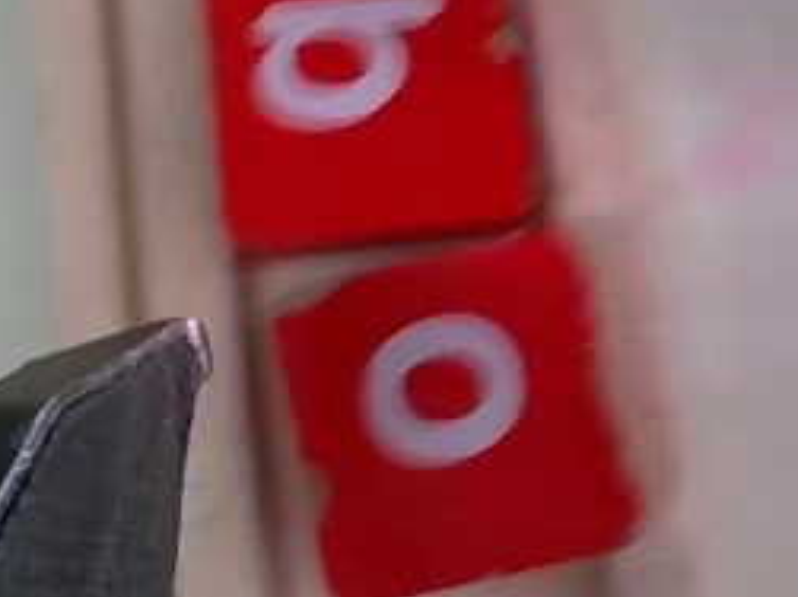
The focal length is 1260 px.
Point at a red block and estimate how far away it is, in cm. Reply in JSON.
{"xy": [440, 376], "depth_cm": 11.5}
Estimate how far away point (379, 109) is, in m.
0.120
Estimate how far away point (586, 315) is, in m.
0.119
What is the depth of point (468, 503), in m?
0.114
